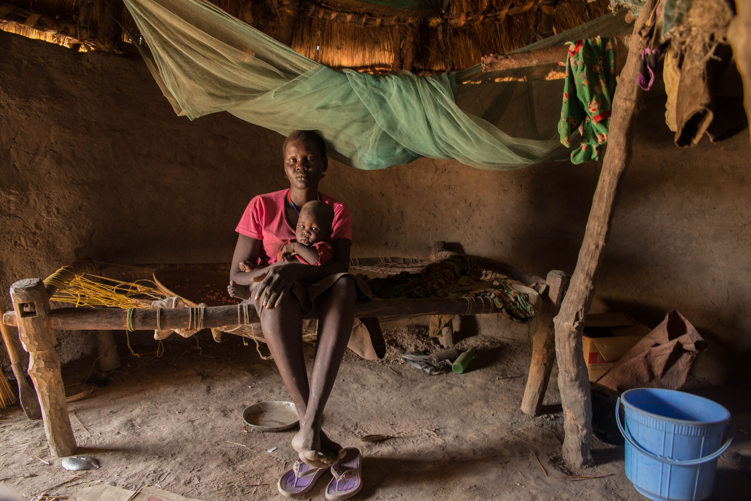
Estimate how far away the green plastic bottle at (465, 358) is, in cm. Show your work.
Edge pixels: (475, 347), (454, 372)
Real span ≈ 22.4 cm
Apparent span = sqrt((475 - 454)^2 + (372 - 347)^2) = 33 px
Focal length ≈ 450 px
Depth = focal length * real span / apparent span = 450 * 22.4 / 33 = 305.5 cm
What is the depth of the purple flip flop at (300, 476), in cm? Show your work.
Edge pixels: (278, 490), (330, 466)
Real span ≈ 23.3 cm
Apparent span = sqrt((330 - 278)^2 + (490 - 466)^2) = 57 px
Depth = focal length * real span / apparent span = 450 * 23.3 / 57 = 183.9 cm
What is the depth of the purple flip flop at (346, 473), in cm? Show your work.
Edge pixels: (345, 448), (345, 499)
Real span ≈ 21.0 cm
Apparent span = 499 - 448 = 51 px
Depth = focal length * real span / apparent span = 450 * 21.0 / 51 = 185.3 cm
